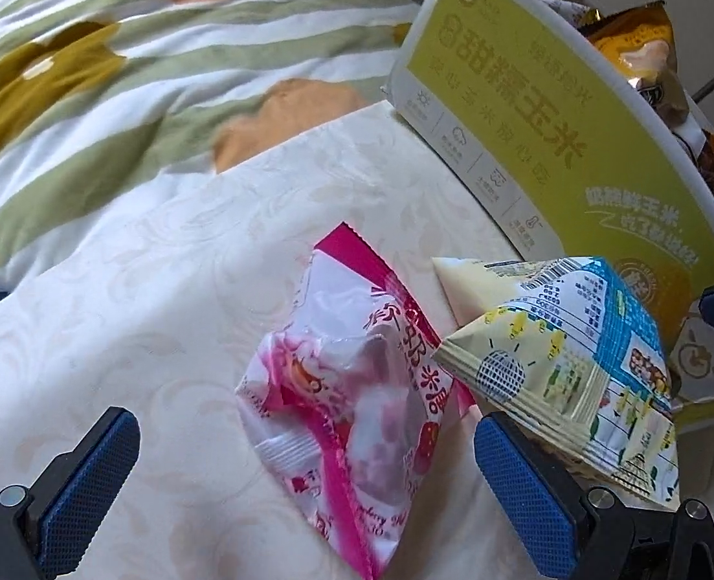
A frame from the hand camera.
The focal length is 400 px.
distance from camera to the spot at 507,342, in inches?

roughly 4.5 in

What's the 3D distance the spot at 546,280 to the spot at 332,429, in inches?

roughly 3.5 in

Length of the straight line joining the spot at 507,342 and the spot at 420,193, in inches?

roughly 5.2 in

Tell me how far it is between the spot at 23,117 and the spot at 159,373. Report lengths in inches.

roughly 17.5 in

